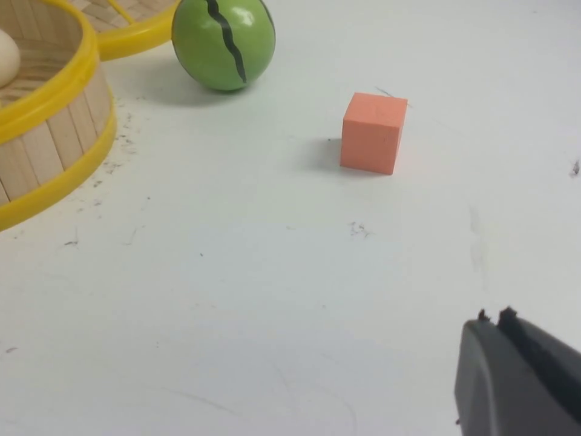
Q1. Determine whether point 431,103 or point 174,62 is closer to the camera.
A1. point 431,103

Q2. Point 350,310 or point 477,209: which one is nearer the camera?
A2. point 350,310

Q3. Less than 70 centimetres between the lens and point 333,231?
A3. yes

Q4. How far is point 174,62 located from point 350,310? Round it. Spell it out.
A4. twenty-nine centimetres

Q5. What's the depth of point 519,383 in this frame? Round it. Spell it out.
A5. nine centimetres

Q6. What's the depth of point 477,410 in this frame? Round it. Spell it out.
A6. nine centimetres

